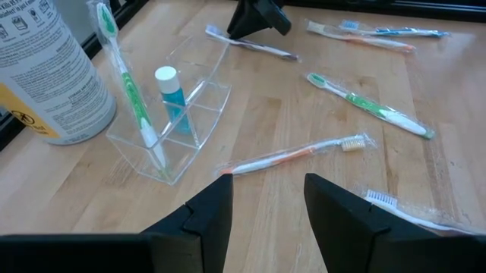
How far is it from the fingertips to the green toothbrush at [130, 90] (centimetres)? 20.6
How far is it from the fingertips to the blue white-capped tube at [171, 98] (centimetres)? 19.5
